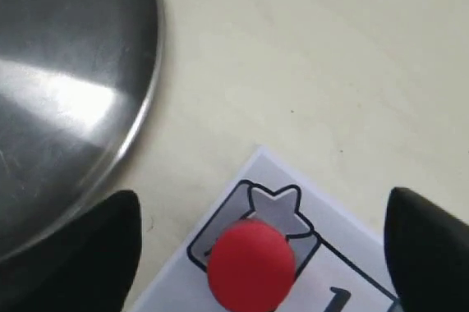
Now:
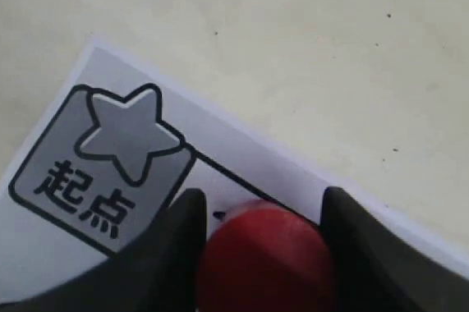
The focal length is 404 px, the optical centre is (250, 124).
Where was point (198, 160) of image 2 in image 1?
[322, 245]
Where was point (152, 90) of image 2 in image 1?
[294, 189]
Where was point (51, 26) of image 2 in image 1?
[228, 135]
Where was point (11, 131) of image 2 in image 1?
[194, 207]
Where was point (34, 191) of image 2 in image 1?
[206, 253]
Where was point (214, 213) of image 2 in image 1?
[331, 288]
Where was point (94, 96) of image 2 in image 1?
[253, 189]
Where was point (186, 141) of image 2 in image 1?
[315, 230]
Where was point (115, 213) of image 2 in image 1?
hidden
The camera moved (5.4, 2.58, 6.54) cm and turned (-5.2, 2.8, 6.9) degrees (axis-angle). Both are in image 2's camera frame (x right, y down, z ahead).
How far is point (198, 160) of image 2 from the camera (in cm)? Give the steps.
Match in image 1: (322, 245)
Lens distortion: small
Without the rotation = (322, 245) rotated by (5.2, -2.8, -6.9) degrees = (312, 197)
Disparity in x = 312 - 198 = 114 px
Pixels from centre = 312 - 250 = 62 px
Depth = (focal length · move right - pixels from centre · move ahead) / disparity = (404 · 5.4 - 62 · 6.54) / 114 = (2181.6 - 405.48) / 114 = 1776.12 / 114 = 15.6 cm
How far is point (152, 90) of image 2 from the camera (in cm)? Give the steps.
Match in image 1: (294, 189)
Lens distortion: small
Without the rotation = (294, 189) rotated by (5.2, -2.8, -6.9) degrees = (279, 147)
Disparity in x = 279 - 152 = 127 px
Pixels from centre = 279 - 250 = 29 px
Depth = (focal length · move right - pixels from centre · move ahead) / disparity = (404 · 5.4 - 29 · 6.54) / 127 = (2181.6 - 189.66) / 127 = 1991.94 / 127 = 15.7 cm
